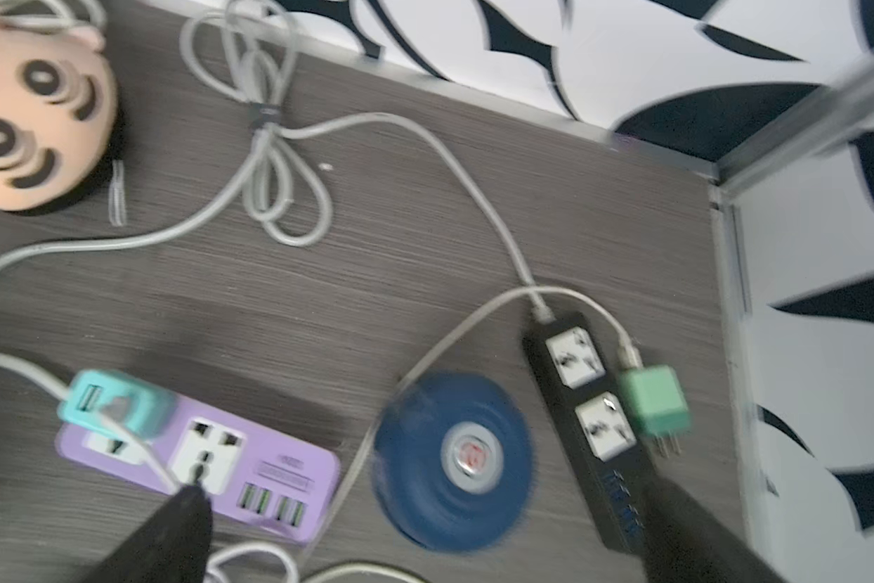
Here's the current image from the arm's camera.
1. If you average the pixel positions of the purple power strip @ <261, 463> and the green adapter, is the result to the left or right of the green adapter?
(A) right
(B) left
B
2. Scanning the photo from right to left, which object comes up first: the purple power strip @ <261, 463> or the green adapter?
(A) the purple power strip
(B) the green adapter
B
